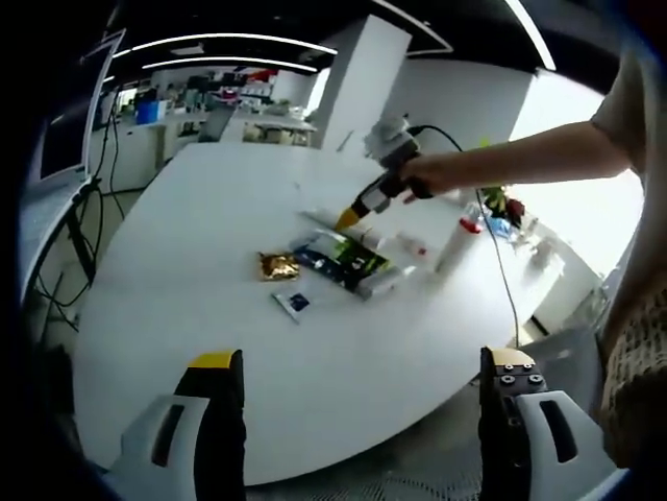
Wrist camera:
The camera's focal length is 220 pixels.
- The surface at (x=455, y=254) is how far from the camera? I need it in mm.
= 366
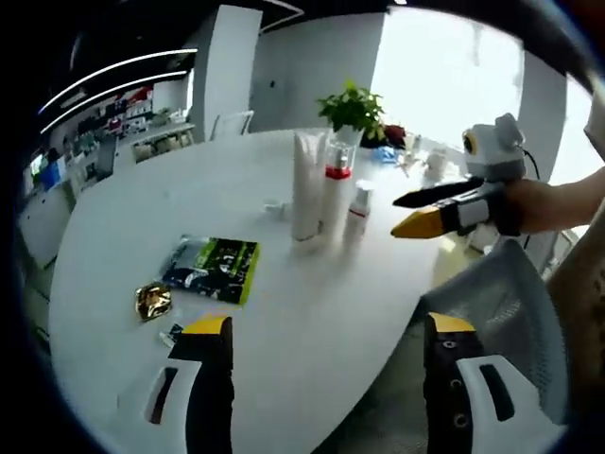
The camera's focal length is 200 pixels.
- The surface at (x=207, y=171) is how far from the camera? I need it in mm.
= 547
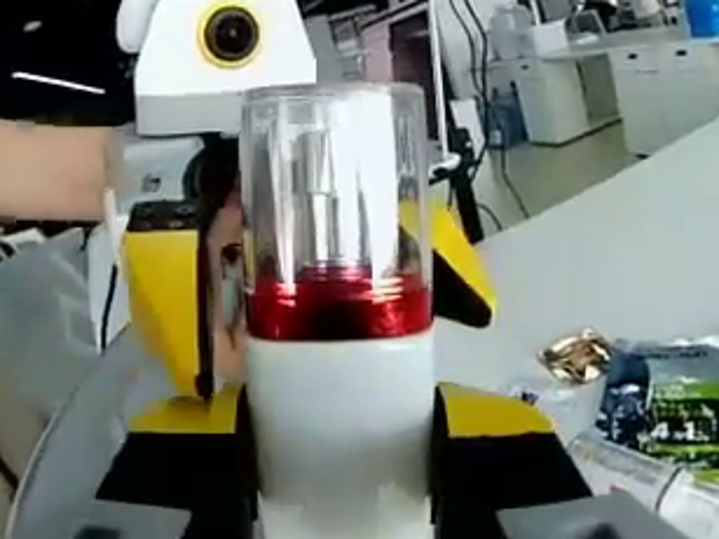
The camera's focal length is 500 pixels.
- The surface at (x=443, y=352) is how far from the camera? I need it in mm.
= 504
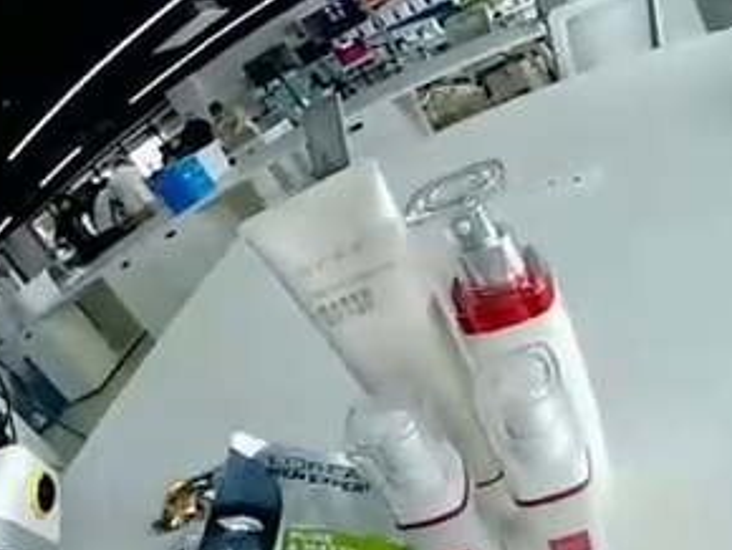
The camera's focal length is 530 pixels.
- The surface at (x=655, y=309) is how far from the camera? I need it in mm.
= 324
